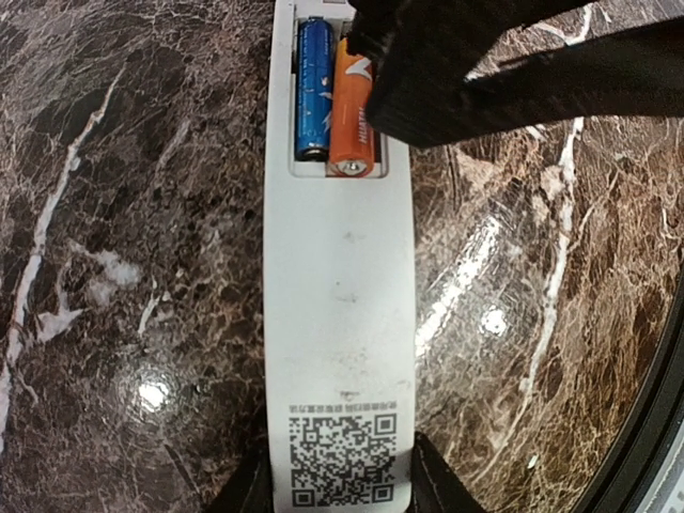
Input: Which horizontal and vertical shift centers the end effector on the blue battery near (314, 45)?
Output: 0.008 m left, 0.103 m up
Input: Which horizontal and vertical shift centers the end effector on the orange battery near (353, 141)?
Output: 0.002 m right, 0.078 m up
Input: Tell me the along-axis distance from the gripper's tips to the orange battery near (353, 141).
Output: roughly 0.022 m
